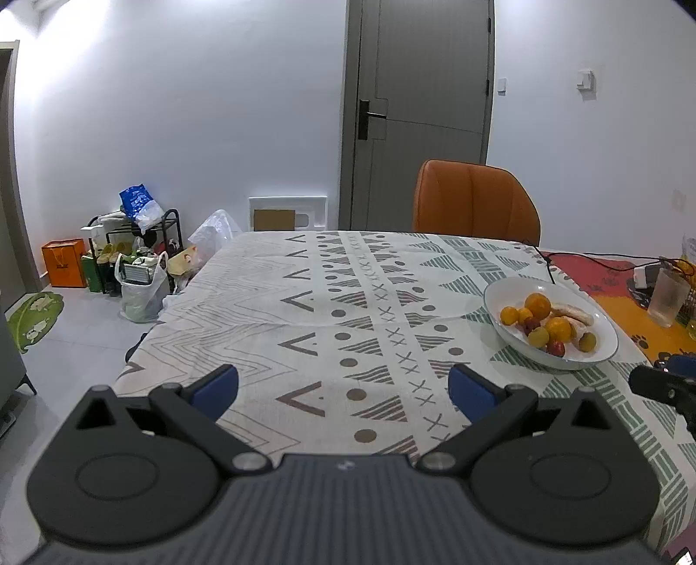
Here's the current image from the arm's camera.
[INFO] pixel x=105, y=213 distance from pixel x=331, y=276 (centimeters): 207
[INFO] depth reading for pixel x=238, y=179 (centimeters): 173
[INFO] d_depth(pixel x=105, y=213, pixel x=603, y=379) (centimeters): 141
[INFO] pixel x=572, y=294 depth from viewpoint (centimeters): 41
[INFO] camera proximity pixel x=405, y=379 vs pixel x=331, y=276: pixel x=405, y=379
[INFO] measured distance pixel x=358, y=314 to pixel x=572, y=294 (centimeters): 34
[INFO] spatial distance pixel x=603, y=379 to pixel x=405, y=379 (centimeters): 26
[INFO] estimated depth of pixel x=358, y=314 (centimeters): 41
